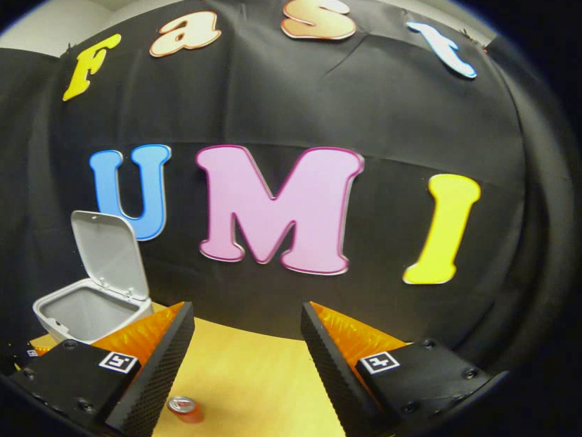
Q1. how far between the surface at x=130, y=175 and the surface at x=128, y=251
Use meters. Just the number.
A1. 0.327

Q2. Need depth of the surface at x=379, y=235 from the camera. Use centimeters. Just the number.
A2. 44.0

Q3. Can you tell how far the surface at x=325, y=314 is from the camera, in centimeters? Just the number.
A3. 12.8

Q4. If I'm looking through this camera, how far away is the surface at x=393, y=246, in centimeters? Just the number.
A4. 44.1

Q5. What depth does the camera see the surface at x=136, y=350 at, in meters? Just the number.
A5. 0.067

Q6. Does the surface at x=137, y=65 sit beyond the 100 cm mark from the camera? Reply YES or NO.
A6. NO

